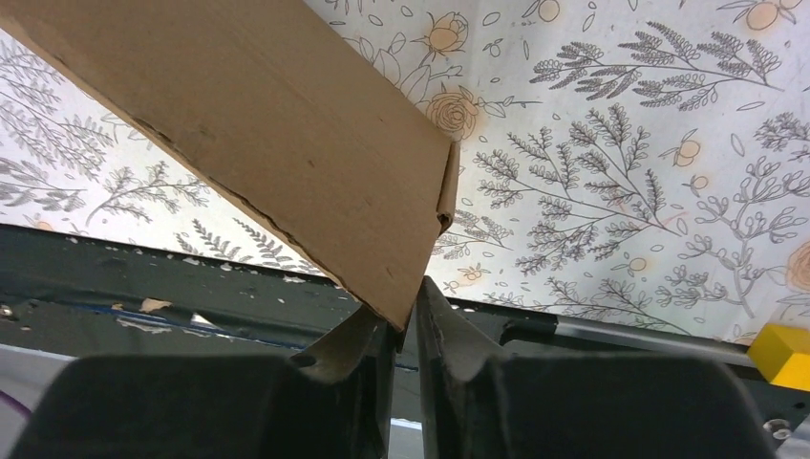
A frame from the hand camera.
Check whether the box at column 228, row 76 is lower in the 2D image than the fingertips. no
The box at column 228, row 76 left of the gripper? yes
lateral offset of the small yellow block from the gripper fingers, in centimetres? right: 21.4
